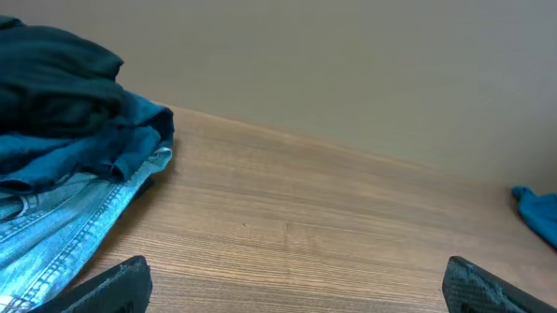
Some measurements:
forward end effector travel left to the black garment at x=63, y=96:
0.178 meters
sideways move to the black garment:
0.197 meters to the left
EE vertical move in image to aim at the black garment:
up
